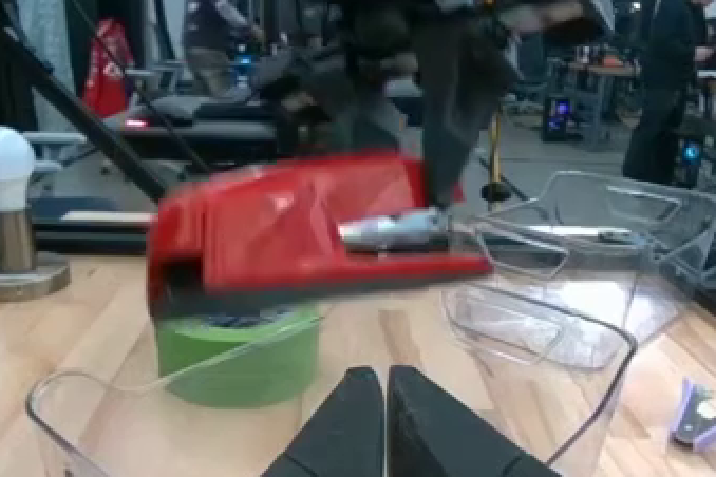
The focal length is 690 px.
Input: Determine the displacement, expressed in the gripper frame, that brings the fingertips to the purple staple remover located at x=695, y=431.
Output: right by 0.229 m, down by 0.189 m, forward by 0.279 m
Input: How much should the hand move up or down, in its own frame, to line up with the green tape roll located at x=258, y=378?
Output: down by 0.174 m
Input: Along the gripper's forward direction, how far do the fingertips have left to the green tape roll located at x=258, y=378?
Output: 0.322 m
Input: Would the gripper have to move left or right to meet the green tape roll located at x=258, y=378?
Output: left
